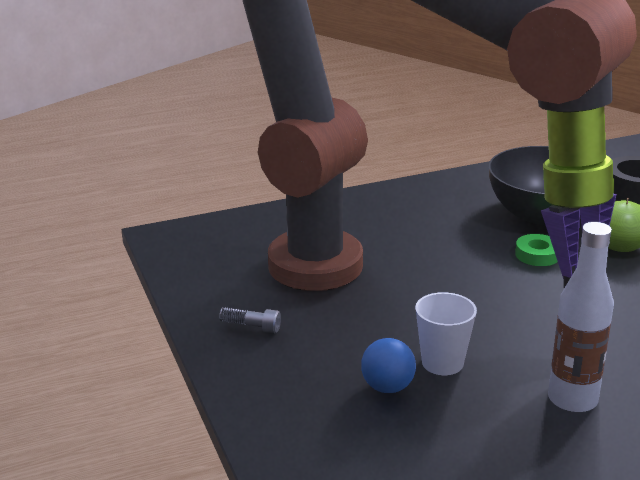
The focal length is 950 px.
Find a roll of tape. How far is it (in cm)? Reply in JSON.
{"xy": [535, 250], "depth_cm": 143.7}
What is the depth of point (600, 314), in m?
1.07
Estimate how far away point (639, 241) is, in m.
1.43
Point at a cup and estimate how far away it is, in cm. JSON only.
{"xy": [444, 338], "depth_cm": 116.0}
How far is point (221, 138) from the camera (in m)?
4.19
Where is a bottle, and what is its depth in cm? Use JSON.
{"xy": [583, 326], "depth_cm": 107.4}
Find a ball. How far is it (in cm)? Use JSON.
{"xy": [388, 365], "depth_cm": 112.8}
